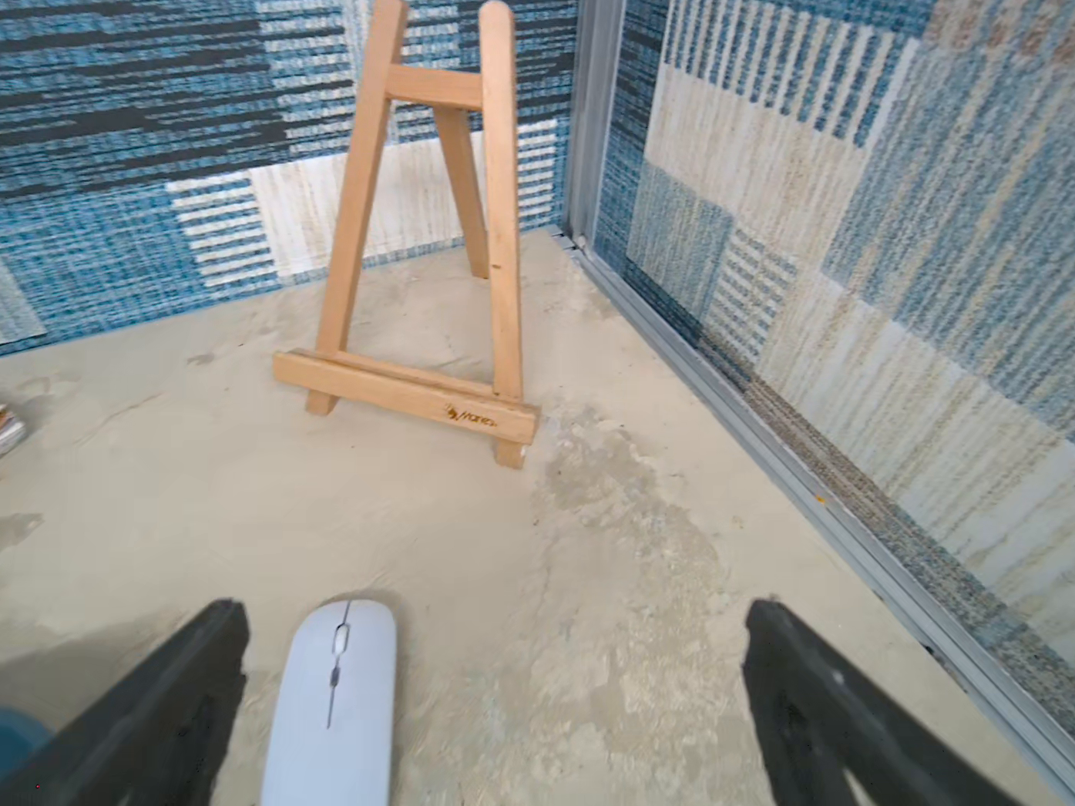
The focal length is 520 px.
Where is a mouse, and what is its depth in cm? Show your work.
Pixel: (337, 692)
Endpoints: (277, 700), (393, 706)
Size in pixels = √((393 − 277)² + (706 − 700)²) = 116 px
Actual size ≈ 5.7 cm
Distance = focal length × actual size / size in pixels = 520 × 5.7 / 116 = 25.6 cm
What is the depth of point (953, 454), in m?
0.328
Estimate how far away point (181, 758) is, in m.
0.081
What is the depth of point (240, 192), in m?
0.497
